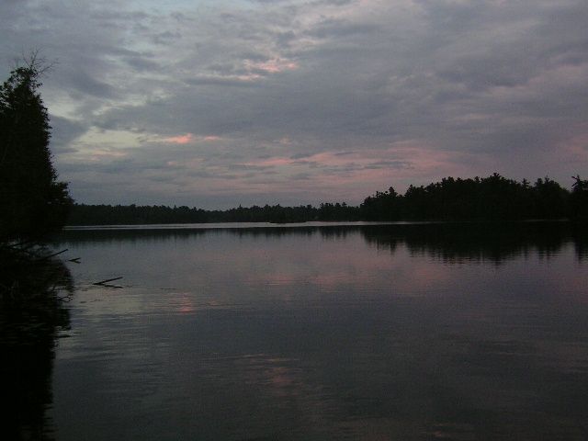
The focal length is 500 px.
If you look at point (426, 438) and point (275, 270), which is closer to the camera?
point (426, 438)

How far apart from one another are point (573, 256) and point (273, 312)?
46815 mm

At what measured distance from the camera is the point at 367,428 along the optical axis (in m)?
13.5

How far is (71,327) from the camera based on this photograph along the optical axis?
86.5ft

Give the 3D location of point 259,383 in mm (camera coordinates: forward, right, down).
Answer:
(17094, -1174, 5558)

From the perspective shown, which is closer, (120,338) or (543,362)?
(543,362)

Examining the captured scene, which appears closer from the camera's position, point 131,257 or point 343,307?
point 343,307

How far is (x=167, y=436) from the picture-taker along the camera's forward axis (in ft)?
43.2

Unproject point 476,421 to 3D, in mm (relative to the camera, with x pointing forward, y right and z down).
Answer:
(13742, 4997, 5501)

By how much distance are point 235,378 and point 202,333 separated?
7.85 meters

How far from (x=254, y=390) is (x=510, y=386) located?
8.34m

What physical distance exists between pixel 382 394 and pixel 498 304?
18837 mm

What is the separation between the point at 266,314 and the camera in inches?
1169

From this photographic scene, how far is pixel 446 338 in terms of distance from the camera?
75.4 feet

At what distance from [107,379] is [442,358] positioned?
494 inches

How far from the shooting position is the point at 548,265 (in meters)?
52.8

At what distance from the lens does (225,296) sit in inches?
1487

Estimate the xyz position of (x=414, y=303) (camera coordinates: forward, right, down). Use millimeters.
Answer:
(32656, 7867, 5414)

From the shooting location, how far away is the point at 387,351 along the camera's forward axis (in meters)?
20.9

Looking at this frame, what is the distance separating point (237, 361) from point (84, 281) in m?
33.1

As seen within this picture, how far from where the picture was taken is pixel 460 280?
42969 millimetres

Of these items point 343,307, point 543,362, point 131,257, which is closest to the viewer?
point 543,362

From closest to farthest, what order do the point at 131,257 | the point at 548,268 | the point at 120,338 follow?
the point at 120,338 → the point at 548,268 → the point at 131,257
